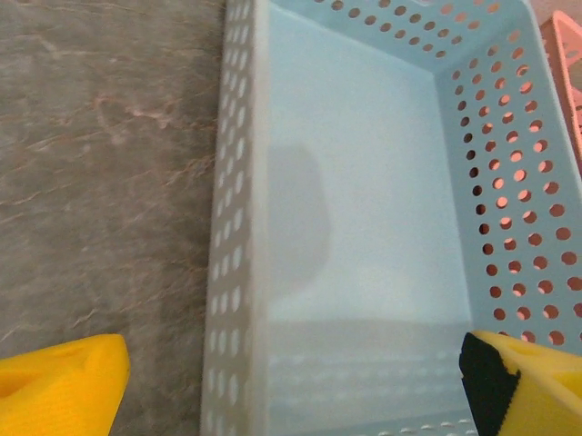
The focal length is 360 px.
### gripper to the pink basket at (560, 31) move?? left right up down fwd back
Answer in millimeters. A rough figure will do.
right: 217, up: 83, forward: 260

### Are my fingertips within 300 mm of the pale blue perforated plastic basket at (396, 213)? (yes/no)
Yes

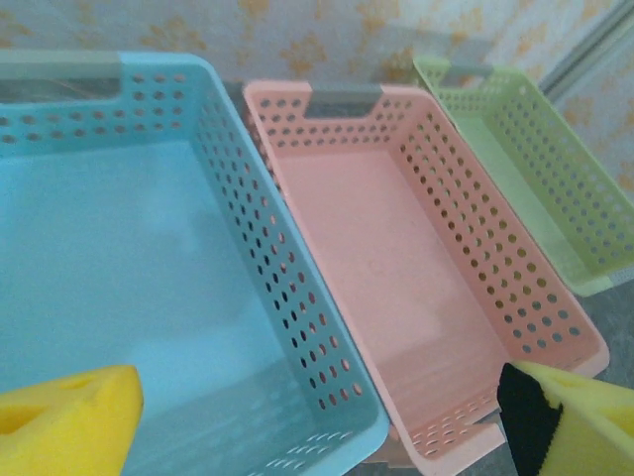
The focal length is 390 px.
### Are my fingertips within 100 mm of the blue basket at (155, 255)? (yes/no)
No

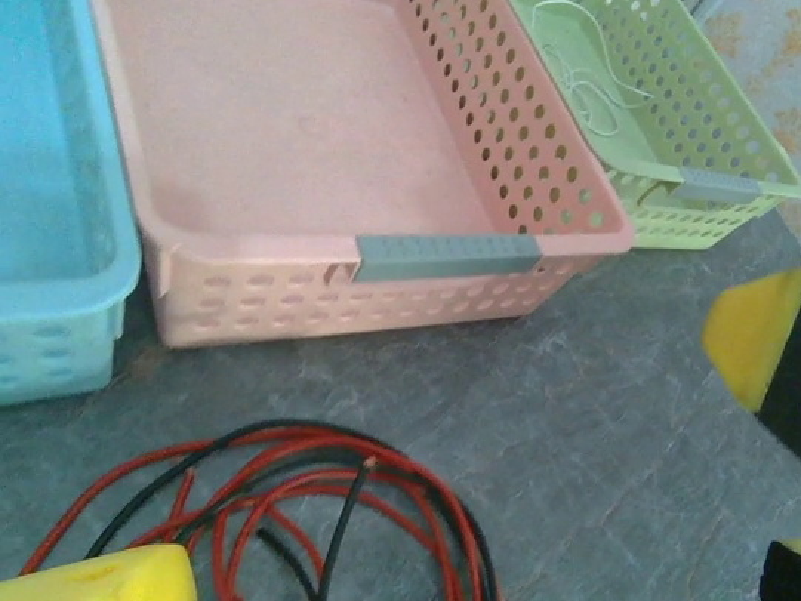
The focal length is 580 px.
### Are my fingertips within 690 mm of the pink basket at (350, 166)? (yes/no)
Yes

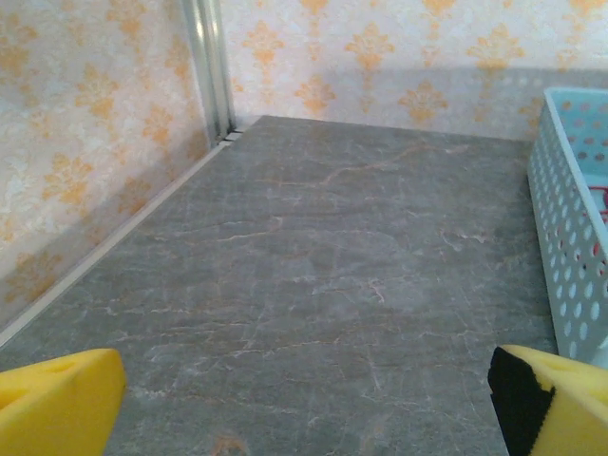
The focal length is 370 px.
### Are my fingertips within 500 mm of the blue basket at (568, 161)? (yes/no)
Yes

